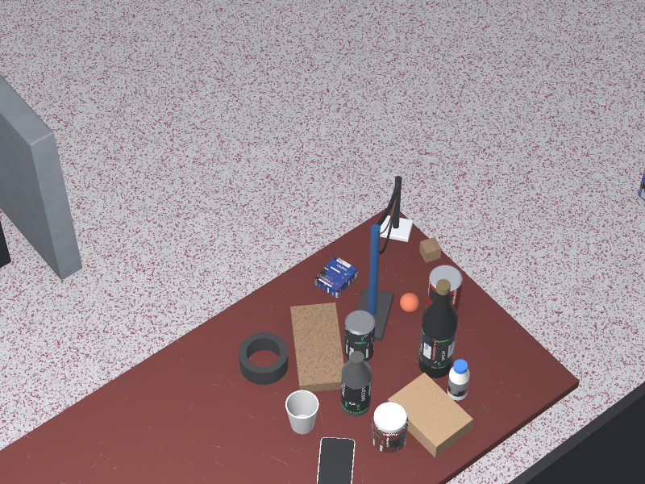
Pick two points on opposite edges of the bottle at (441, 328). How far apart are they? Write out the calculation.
True size ≈ 7.2 cm
Opposite edges: (422, 327), (456, 330)
Apparent size = √((456 - 422)² + (330 - 327)²) = 34 px
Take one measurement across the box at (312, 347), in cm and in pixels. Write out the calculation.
True size ≈ 10.3 cm
Opposite edges: (295, 350), (341, 344)
Apparent size = √((341 - 295)² + (350 - 344)²) = 46 px
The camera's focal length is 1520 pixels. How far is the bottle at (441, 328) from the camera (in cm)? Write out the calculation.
Depth = focal length · true size / apparent size = 1520 · 7.2 / 34 = 321.9 cm
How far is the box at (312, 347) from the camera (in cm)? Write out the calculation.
Depth = focal length · true size / apparent size = 1520 · 10.3 / 46 = 340.3 cm
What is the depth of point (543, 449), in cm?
398.4
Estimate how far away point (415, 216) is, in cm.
446.3
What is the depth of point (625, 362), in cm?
414.9
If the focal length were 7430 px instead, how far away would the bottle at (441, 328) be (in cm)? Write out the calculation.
Depth = focal length · true size / apparent size = 7430 · 7.2 / 34 = 1573.4 cm
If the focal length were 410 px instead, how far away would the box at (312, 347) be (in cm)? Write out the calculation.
Depth = focal length · true size / apparent size = 410 · 10.3 / 46 = 91.8 cm
